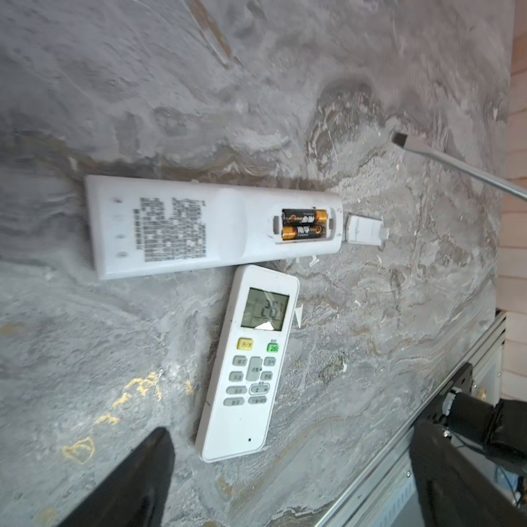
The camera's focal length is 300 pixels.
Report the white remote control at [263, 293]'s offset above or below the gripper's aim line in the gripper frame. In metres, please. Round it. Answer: 0.02 metres down.
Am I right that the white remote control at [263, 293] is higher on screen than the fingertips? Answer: Yes.
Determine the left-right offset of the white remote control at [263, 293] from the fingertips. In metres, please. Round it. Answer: 0.02 metres left.
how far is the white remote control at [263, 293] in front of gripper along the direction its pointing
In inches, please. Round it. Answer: 5 inches.
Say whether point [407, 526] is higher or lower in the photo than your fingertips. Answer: Lower.
